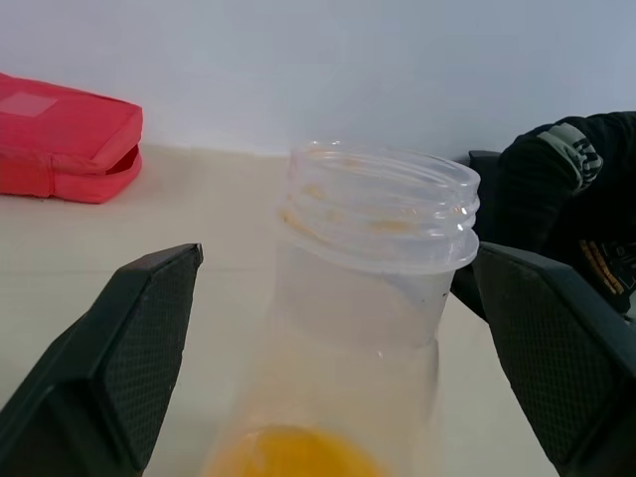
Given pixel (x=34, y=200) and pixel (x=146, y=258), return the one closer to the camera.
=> pixel (x=146, y=258)
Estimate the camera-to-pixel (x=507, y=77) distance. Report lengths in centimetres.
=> 80.8
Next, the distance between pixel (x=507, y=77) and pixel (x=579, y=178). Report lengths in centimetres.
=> 25.5
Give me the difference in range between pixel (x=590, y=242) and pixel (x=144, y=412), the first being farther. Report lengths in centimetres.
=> 78.4
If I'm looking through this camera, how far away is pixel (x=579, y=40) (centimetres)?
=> 80.6
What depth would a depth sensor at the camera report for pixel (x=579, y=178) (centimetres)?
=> 74.4
